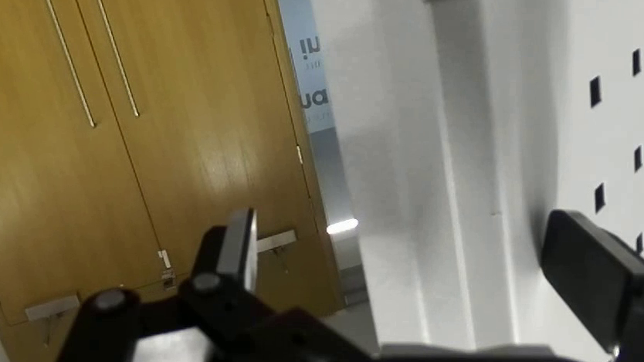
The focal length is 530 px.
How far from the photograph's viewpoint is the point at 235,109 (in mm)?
2478

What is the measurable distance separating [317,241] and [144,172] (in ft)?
3.09

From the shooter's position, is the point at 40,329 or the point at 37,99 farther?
the point at 40,329

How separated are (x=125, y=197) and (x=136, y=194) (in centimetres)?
5.3

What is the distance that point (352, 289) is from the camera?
3018 mm

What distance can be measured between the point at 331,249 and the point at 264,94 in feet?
2.91

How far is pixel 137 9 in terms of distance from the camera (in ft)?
7.44

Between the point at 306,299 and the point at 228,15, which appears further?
the point at 306,299

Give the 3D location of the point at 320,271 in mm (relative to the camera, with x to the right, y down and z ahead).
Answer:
(-9, 475, 2805)

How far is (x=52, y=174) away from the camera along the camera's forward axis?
238.1 centimetres

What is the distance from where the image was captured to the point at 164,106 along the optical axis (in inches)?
94.64

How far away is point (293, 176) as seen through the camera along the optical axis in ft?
8.63

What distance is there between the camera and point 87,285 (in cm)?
255.5

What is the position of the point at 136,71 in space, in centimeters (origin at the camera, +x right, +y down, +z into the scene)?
(-84.3, -49.8, 233.6)

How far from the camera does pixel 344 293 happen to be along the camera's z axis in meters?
2.93

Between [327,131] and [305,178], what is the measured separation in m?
0.32

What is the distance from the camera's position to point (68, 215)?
2446 millimetres

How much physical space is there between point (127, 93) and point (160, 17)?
0.37 meters

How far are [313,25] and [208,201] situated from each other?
1027 mm

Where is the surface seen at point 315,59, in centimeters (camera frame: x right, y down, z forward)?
(-3.5, -62.8, 269.4)
